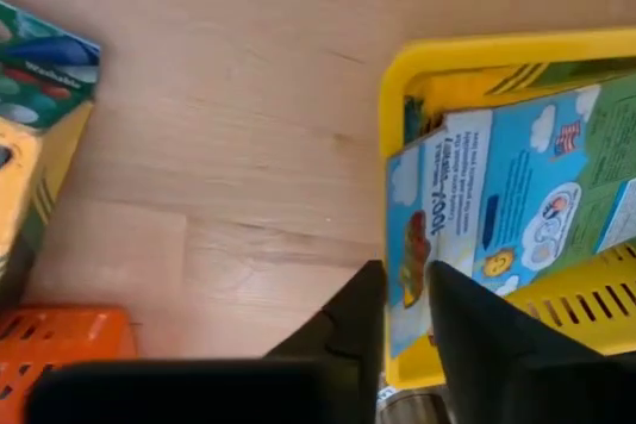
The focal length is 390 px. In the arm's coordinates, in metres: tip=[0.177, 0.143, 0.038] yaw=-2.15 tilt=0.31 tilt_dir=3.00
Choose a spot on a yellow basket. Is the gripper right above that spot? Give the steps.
Yellow basket: at (518, 54)
Going straight down, the gripper lands at: (412, 278)
Offset right in the image ≈ 0.022 m
Offset up in the image ≈ 0.057 m
Image right, in the arm's axes = (cos(yaw), sin(yaw)) = (cos(-2.15), sin(-2.15)) = (-0.547, -0.837)
Image up, in the arm's axes = (-sin(yaw), cos(yaw)) = (0.837, -0.547)
Move = offset right · image right + offset up · image up = 0.022 · (-0.547, -0.837) + 0.057 · (0.837, -0.547) = (0.036, -0.050) m
Goal = tip + move = (0.177, 0.143) + (0.036, -0.050) = (0.213, 0.093) m
Distance to move = √(0.036² + (-0.050)²) = 0.062 m
Lined up (within 0.02 m)? 0.062 ≥ 0.02, so no
